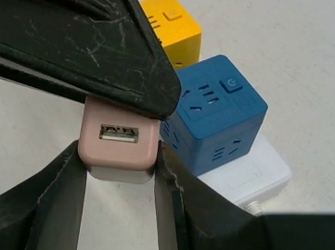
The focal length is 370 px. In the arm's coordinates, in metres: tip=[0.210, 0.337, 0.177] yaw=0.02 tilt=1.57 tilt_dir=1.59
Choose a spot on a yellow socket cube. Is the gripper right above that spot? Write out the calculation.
Yellow socket cube: at (174, 26)
Going straight down, the gripper lands at: (120, 150)
Error right in the image ≈ 0.035 m
Error up in the image ≈ 0.155 m
Image right, in the arm's axes = (cos(yaw), sin(yaw)) = (cos(0.02), sin(0.02)) = (1.000, 0.020)
Image up, in the arm's axes = (-sin(yaw), cos(yaw)) = (-0.020, 1.000)
Move = error right · image right + error up · image up = 0.035 · (1.000, 0.020) + 0.155 · (-0.020, 1.000) = (0.032, 0.156) m
New position = tip + move = (0.210, 0.337) + (0.032, 0.156) = (0.242, 0.493) m
Length of the move = √(0.032² + 0.156²) = 0.159 m
Lined up (within 0.02 m)? 0.159 ≥ 0.02, so no
